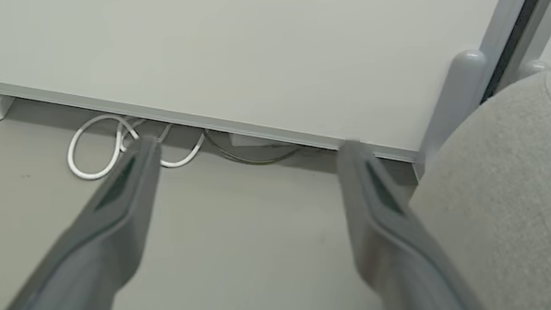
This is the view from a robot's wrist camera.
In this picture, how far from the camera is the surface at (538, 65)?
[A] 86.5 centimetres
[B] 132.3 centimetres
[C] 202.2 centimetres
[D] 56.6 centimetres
D
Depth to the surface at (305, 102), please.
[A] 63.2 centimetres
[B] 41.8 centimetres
A
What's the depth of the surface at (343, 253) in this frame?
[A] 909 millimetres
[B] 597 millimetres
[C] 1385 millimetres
B
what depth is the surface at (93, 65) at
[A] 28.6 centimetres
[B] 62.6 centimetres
B
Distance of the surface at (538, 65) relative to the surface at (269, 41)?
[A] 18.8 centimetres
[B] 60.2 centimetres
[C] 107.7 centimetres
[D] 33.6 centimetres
D
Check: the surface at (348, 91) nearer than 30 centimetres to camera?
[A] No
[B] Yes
A
